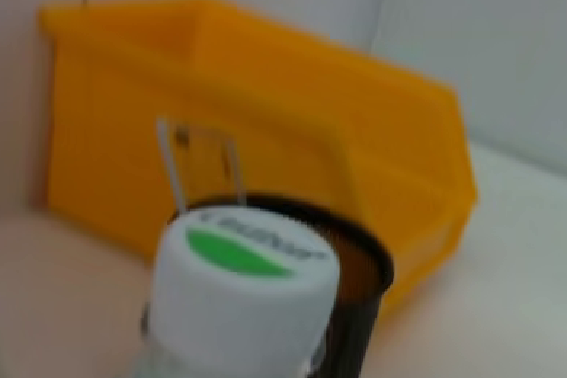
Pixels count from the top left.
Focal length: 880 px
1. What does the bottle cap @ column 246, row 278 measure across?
around 3.1 centimetres
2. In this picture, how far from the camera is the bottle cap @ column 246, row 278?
around 14.6 centimetres
